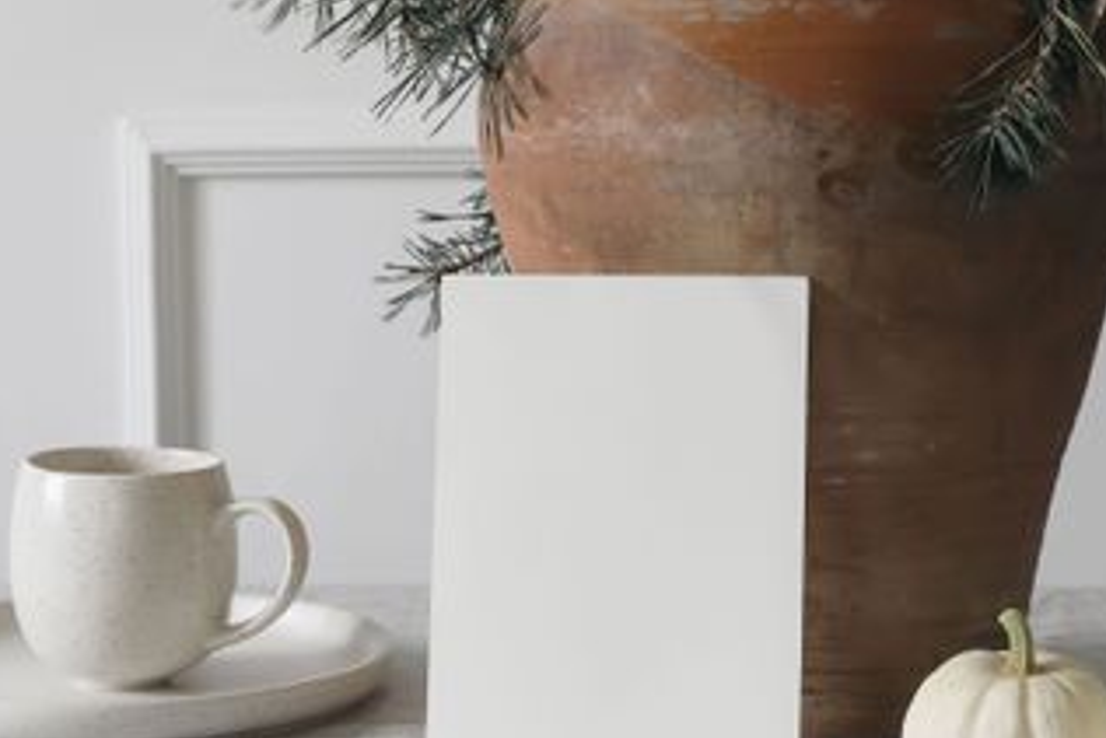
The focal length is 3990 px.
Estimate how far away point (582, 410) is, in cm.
145.2
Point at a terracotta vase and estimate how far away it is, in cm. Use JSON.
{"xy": [852, 197], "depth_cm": 142.2}
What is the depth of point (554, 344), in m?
1.460
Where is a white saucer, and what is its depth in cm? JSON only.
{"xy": [75, 718], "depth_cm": 148.8}
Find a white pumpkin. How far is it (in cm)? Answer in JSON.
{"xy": [1016, 736], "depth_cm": 136.9}
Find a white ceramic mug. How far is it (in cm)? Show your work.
Pixel: (134, 561)
Edges: (8, 557), (309, 564)
Apparent size = sqrt((309 - 8)^2 + (564 - 557)^2) = 301 px
True size: about 11.5 cm
Depth = focal length * true size / apparent size = 3990 * 11.5 / 301 = 152.4 cm
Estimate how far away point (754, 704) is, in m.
1.416
